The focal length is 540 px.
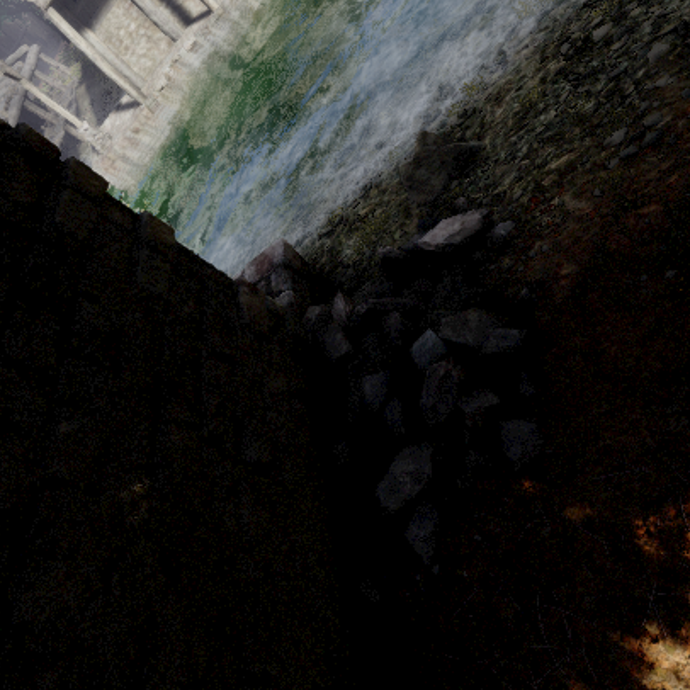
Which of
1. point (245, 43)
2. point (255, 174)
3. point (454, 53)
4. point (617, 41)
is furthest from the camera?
point (245, 43)

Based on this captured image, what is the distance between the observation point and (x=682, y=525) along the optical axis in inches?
148

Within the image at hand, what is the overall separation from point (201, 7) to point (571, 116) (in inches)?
874

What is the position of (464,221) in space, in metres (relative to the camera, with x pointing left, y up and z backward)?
(-1.43, 1.48, -6.87)

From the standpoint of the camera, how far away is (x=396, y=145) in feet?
34.7

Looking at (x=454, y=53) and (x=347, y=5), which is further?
(x=347, y=5)

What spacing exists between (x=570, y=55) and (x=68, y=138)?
3242 cm

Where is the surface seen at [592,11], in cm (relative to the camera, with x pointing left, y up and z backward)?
(-344, 468, -821)

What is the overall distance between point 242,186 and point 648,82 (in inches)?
470

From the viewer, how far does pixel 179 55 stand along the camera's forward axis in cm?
2293

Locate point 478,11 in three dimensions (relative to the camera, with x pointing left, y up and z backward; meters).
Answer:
(-2.58, 6.56, -11.33)

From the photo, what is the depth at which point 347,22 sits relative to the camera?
1615cm

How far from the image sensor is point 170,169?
2170 centimetres

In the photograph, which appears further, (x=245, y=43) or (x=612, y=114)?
(x=245, y=43)

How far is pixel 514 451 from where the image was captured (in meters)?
4.65

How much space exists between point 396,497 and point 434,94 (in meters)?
8.32

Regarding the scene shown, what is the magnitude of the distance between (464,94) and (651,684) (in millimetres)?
8928

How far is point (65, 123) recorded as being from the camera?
96.8 ft

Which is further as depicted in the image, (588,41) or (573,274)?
(588,41)

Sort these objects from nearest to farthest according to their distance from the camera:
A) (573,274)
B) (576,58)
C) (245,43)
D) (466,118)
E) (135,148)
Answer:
(573,274) < (576,58) < (466,118) < (245,43) < (135,148)

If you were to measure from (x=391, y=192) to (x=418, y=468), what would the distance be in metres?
5.88

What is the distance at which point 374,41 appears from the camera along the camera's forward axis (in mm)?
14490

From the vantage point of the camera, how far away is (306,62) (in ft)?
56.1
